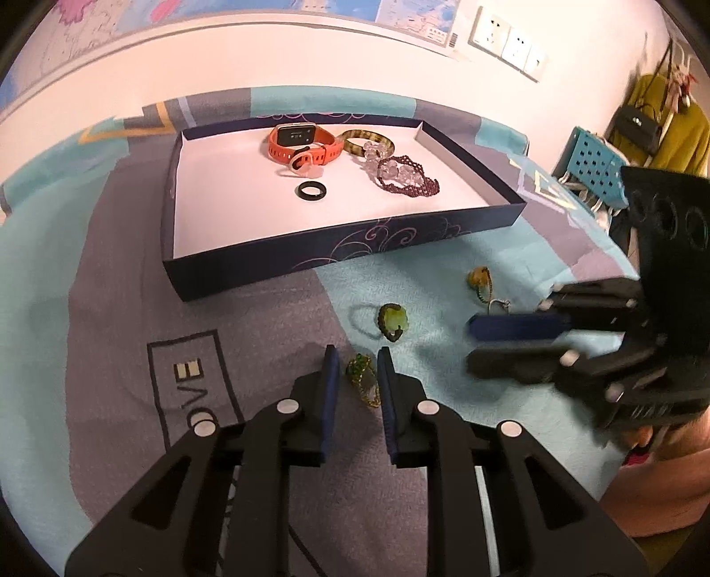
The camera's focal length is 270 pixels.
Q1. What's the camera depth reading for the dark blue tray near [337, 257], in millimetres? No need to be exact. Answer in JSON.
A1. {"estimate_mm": 162}

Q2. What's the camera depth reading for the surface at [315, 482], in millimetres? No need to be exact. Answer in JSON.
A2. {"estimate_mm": 91}

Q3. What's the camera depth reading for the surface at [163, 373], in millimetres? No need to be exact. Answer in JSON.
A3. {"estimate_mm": 101}

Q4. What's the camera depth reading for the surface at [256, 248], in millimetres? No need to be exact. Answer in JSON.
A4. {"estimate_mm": 124}

